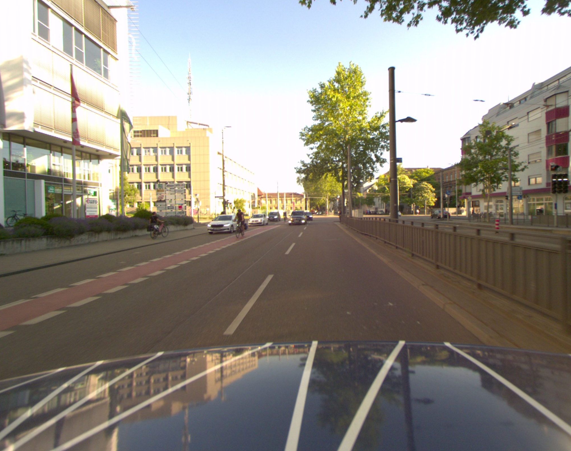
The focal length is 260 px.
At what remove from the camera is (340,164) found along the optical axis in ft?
78.3

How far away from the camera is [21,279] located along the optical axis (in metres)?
8.48

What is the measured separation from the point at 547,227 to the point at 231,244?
22.4m

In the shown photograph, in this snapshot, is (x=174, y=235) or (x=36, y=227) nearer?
(x=36, y=227)

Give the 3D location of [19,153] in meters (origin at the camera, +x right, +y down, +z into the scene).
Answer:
(-19.91, -5.52, 21.90)

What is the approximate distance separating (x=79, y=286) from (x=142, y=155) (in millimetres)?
76014

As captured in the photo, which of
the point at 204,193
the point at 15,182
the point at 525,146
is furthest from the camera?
the point at 204,193

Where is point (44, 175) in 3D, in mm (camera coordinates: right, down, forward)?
(-19249, -4139, 23293)

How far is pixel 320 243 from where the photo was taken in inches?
495

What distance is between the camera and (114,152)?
26454 millimetres

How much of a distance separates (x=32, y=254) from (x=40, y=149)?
1655 cm

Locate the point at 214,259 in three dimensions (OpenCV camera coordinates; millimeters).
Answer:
(-2451, 1216, 9722)

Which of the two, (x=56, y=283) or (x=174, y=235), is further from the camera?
(x=174, y=235)

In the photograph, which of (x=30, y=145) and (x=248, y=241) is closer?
(x=248, y=241)

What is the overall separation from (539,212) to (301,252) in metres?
37.4

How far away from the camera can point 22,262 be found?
34.4ft

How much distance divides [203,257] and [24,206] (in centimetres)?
1952

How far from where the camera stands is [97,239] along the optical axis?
592 inches

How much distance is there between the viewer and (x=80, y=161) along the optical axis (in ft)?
92.3

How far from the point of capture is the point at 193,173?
7169cm

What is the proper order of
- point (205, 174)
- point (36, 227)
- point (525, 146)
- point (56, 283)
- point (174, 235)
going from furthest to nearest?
point (205, 174), point (525, 146), point (174, 235), point (36, 227), point (56, 283)

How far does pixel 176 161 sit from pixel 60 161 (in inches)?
1963

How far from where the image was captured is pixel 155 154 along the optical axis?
7372 centimetres
